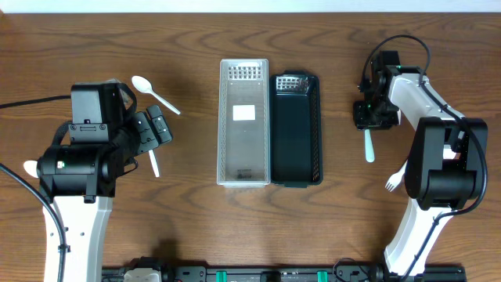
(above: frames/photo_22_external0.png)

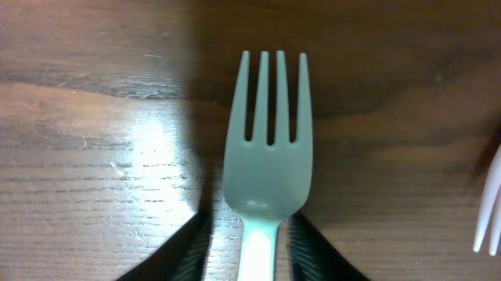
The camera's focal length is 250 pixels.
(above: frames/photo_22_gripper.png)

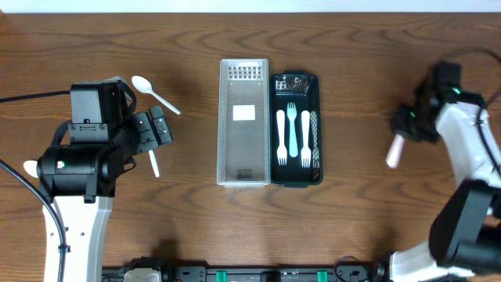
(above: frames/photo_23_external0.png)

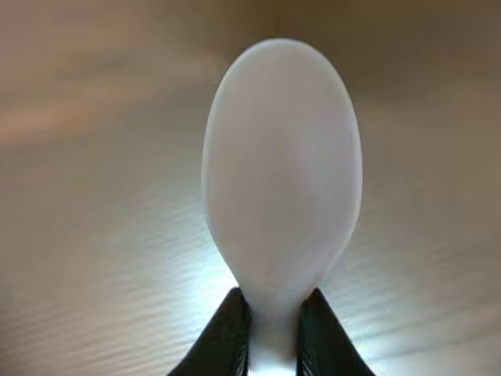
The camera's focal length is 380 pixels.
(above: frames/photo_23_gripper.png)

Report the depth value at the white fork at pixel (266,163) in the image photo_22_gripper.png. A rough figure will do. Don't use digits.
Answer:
seventy-four millimetres
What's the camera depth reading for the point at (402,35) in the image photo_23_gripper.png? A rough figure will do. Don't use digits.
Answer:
one hundred fifty-two millimetres
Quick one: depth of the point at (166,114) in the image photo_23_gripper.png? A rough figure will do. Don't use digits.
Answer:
one hundred seventy-three millimetres
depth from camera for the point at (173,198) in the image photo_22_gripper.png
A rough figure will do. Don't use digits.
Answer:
ninety-three millimetres
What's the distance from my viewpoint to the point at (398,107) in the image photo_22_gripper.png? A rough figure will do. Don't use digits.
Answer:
seventy-six millimetres
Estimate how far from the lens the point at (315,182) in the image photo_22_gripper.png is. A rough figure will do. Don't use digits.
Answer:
eighty-nine millimetres
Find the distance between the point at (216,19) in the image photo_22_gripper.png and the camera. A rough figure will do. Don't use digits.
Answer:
sixty-seven millimetres
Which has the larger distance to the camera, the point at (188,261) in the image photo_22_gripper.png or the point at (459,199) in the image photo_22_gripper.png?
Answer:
the point at (459,199) in the image photo_22_gripper.png
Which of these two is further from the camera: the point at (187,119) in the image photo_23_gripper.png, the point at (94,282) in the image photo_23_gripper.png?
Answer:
the point at (94,282) in the image photo_23_gripper.png
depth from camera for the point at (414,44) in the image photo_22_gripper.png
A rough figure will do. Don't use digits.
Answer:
sixty-eight millimetres
